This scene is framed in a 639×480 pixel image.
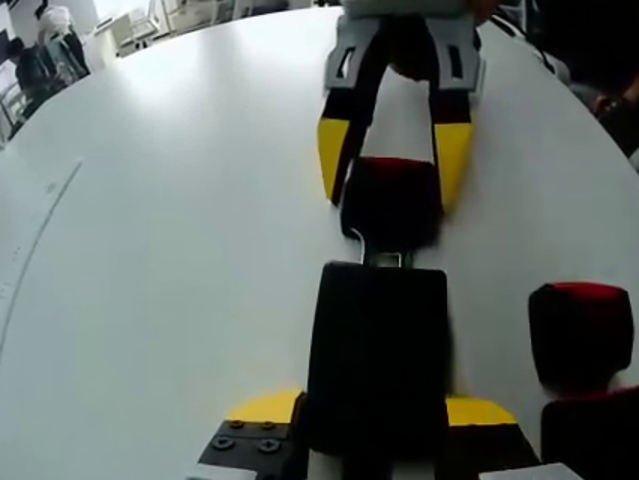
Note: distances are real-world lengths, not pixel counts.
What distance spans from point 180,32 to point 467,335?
4.271 m

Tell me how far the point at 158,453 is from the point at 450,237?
0.615ft

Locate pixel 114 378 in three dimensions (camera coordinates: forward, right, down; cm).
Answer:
(13.5, -11.5, 7.3)

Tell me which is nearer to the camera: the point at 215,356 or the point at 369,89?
the point at 215,356

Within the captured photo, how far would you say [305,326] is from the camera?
0.142 m

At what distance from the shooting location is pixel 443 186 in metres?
0.154

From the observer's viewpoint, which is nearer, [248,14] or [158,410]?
[158,410]

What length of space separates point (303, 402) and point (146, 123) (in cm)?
31.7

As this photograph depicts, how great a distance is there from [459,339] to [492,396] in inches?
1.22

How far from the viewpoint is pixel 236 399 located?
0.412ft

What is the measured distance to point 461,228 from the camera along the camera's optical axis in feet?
0.530

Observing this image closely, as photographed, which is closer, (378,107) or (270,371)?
(270,371)

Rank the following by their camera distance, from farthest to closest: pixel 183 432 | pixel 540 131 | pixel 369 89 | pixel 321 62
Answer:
pixel 321 62
pixel 540 131
pixel 369 89
pixel 183 432

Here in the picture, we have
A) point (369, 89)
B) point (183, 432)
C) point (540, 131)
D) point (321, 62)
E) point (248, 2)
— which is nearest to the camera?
point (183, 432)

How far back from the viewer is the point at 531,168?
0.183 meters

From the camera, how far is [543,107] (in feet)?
0.758

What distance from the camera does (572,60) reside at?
21.46 inches

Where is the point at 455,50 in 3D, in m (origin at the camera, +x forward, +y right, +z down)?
(0.153, 0.077, -0.115)

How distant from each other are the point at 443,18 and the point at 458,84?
0.183 ft

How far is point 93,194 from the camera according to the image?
0.232m

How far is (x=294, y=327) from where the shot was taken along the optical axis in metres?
0.143

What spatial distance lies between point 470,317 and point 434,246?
0.042 metres

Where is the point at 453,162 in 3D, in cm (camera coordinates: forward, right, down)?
(15.1, 6.9, -4.1)
